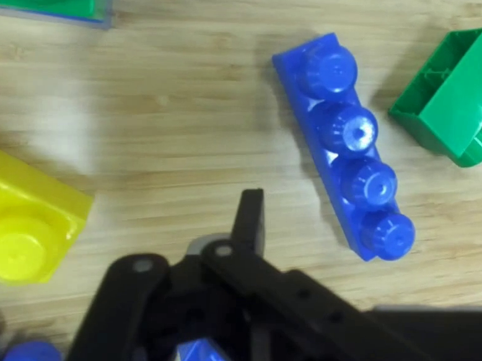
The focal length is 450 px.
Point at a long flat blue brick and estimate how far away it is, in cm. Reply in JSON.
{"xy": [351, 156], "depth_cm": 22.8}
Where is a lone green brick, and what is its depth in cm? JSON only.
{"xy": [464, 95], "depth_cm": 25.3}
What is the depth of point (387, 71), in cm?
26.5
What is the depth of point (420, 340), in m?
0.085
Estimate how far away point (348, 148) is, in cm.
22.1
